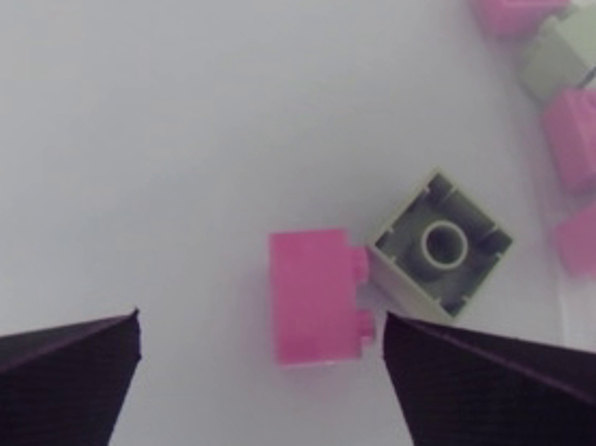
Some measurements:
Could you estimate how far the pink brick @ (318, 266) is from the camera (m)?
It's roughly 0.112 meters from the lens.
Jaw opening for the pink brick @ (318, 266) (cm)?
1.9 centimeters
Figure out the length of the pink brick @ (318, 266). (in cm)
It's about 3.0 centimeters long.
